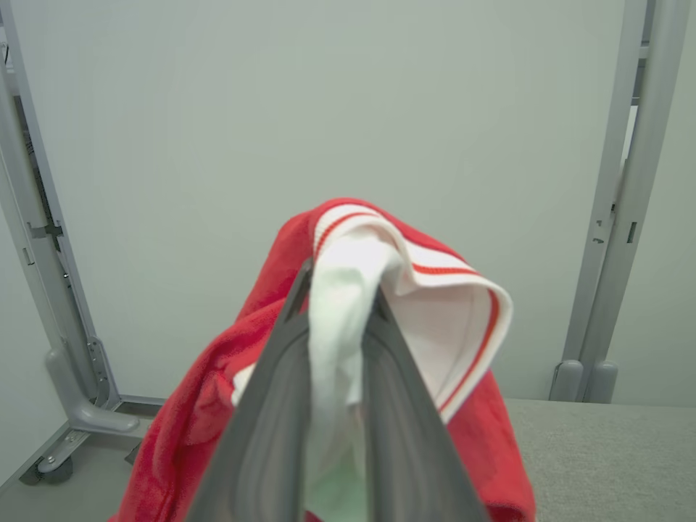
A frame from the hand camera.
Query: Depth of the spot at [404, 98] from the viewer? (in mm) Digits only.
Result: 527
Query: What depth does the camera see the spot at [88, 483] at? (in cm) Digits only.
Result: 68.7
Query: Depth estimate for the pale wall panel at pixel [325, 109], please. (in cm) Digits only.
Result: 54.0
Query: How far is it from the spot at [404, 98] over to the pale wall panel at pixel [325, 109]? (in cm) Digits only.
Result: 12.0
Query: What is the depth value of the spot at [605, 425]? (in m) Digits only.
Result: 0.369
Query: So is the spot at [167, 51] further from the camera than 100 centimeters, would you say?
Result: No.
